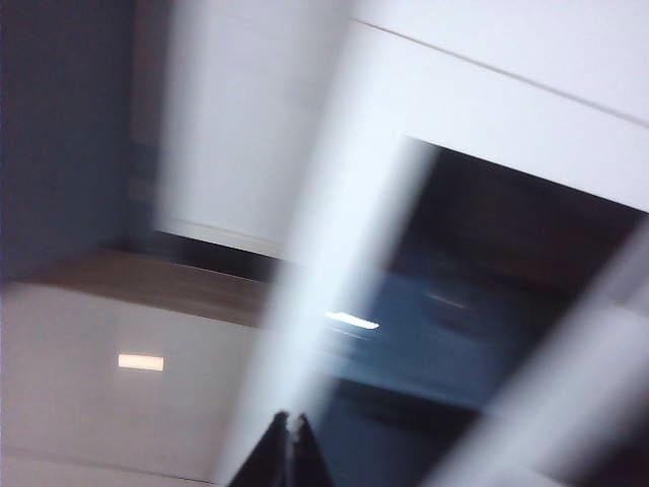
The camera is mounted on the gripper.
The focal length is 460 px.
the point at x=595, y=307 depth (from camera):
508 millimeters.
the point at x=310, y=147 depth:
1113 millimeters.
measured depth of the point at x=283, y=80:
1015 millimeters.
the point at x=17, y=118 z distance from camera:
875 millimeters.
